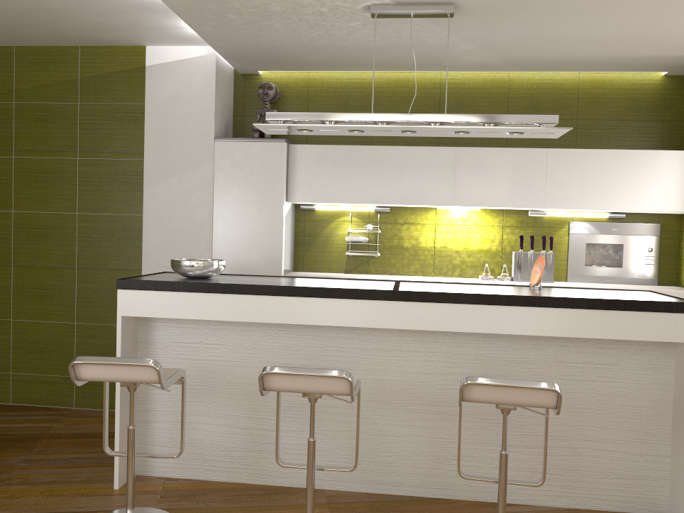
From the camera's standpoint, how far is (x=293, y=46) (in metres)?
4.26

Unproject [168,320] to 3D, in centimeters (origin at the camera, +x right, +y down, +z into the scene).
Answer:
(-98, 36, 354)

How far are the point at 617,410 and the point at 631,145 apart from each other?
2.34m

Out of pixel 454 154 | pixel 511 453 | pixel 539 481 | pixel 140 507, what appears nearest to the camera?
pixel 539 481

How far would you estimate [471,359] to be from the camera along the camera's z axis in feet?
11.0

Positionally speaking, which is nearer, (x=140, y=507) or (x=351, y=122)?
(x=140, y=507)

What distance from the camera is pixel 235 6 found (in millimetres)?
3529

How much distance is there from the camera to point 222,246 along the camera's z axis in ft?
15.3

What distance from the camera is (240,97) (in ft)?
16.7

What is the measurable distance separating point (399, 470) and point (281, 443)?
0.67m

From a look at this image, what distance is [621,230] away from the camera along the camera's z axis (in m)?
4.78

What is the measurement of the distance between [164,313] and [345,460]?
1265 millimetres

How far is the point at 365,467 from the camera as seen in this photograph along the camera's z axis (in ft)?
11.3

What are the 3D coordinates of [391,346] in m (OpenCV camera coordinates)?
(0.27, 0.49, 3.40)

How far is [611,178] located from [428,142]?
1.36 m

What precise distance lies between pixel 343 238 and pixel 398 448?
79.4 inches

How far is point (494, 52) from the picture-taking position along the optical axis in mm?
4273

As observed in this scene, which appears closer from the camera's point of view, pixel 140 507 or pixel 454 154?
pixel 140 507

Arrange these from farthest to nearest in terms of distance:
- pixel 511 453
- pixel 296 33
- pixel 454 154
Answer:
1. pixel 454 154
2. pixel 296 33
3. pixel 511 453

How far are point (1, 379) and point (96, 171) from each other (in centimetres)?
179

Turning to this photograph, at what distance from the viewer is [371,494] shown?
3.43m

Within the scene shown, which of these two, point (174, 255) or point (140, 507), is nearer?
point (140, 507)

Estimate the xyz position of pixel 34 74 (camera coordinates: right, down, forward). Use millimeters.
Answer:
(-2333, -1383, 4762)
